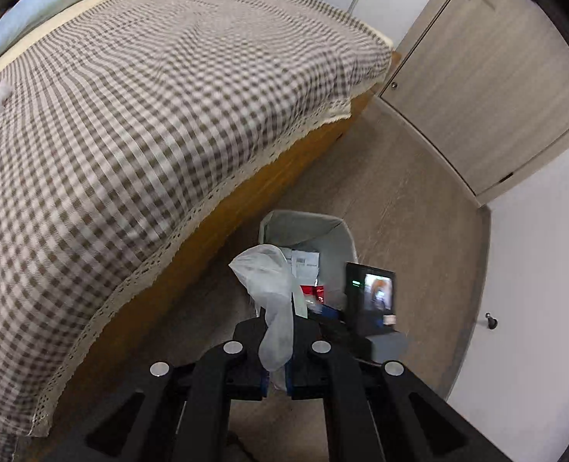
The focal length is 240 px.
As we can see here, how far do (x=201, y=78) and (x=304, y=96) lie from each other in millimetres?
114

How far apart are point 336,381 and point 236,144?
18.7 cm

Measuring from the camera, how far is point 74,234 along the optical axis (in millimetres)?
109

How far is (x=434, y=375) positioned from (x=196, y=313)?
0.835 m

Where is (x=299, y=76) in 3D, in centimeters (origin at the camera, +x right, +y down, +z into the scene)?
(1.9, -17.9, 23.4)

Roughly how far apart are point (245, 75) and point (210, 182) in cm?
12.4

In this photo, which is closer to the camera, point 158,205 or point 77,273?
point 77,273

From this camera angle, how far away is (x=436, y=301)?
734mm

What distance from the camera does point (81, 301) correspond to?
12.0 centimetres

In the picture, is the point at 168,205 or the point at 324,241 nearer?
the point at 168,205

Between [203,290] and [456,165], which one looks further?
[456,165]

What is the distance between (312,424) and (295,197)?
670mm

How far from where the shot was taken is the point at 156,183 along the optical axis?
148 millimetres

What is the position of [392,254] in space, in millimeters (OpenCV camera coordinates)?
(369, 76, 751)

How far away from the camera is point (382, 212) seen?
2.656ft

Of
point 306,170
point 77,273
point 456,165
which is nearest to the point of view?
point 77,273

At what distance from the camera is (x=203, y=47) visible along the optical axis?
0.216 meters

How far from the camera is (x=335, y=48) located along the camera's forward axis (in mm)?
303

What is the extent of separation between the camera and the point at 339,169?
0.826m

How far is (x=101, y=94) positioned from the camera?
0.496 feet

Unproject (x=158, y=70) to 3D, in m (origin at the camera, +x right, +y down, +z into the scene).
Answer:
(-0.128, -0.170, 0.181)

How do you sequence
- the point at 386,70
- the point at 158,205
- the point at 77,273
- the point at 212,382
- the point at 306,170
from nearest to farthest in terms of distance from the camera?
the point at 212,382 < the point at 77,273 < the point at 158,205 < the point at 386,70 < the point at 306,170
